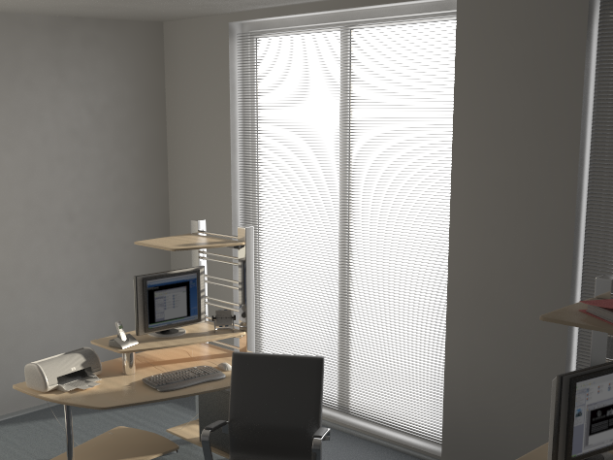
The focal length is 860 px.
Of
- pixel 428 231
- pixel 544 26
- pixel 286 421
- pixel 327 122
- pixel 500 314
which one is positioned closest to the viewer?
pixel 286 421

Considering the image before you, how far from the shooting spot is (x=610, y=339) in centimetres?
391

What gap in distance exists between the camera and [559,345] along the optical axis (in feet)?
16.4

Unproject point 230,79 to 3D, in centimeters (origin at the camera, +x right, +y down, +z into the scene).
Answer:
(-59, -115, 663)

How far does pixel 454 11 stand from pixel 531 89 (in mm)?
791

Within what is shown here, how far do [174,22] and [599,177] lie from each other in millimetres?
3705

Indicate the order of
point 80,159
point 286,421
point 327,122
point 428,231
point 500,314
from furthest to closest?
1. point 80,159
2. point 327,122
3. point 428,231
4. point 500,314
5. point 286,421

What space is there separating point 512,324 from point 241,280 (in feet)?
5.51

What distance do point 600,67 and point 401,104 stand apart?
4.29 feet

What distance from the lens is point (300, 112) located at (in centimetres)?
624

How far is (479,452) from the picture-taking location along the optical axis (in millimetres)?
5431

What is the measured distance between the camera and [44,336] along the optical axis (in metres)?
6.53

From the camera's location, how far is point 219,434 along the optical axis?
5.45 m

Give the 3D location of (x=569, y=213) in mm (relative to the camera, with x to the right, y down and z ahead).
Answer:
(1437, -83, 4874)

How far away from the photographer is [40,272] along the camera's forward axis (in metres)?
6.45

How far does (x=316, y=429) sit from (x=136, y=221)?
327 cm

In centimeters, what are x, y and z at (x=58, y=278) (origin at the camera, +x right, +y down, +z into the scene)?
(-193, 37, 657)

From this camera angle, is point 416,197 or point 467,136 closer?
point 467,136

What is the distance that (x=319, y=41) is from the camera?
6042mm

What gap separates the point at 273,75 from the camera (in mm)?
6399

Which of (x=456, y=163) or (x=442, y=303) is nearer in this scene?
(x=456, y=163)

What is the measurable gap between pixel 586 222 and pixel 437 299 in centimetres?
120
